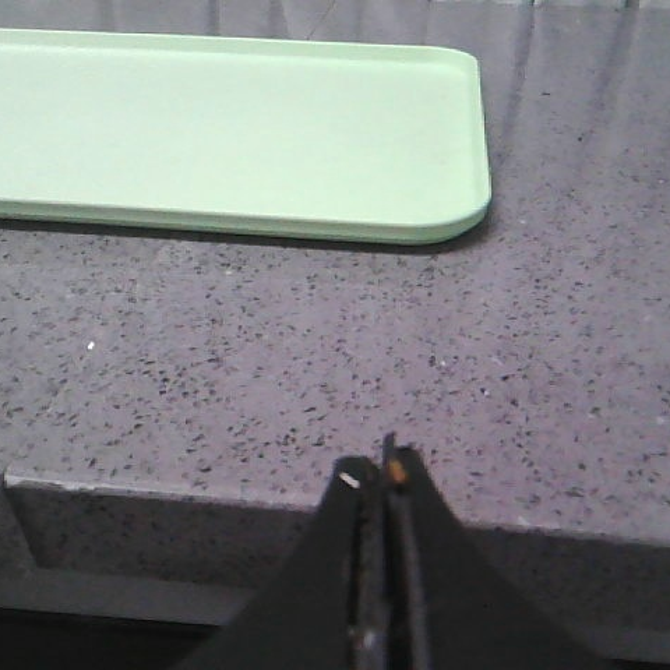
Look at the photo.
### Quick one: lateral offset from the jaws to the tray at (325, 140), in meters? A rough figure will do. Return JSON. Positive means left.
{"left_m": 0.03}

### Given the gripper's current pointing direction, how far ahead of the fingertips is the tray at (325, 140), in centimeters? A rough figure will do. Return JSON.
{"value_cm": 28}

